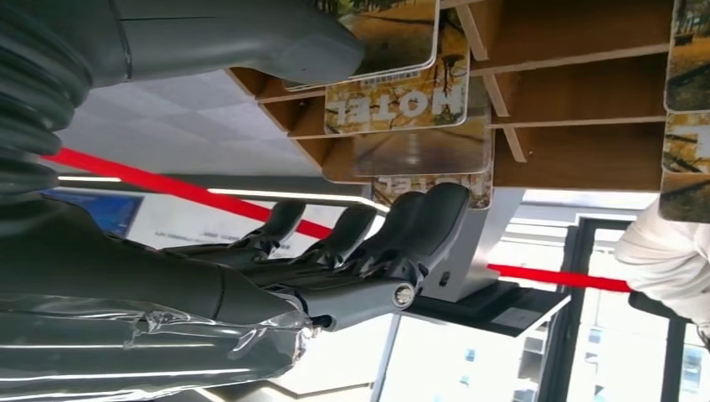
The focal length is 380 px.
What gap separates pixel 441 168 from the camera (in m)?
0.173

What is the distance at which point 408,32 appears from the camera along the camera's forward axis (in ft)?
0.433

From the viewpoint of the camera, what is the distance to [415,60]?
0.430 feet

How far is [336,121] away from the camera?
0.170m

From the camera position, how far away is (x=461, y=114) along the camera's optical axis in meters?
0.148

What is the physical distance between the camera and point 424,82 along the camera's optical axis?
0.505 ft

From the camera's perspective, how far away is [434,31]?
0.420 feet

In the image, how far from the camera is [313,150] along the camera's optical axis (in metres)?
0.215

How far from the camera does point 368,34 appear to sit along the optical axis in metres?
0.138

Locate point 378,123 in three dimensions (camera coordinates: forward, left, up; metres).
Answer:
(0.163, -0.010, 0.033)
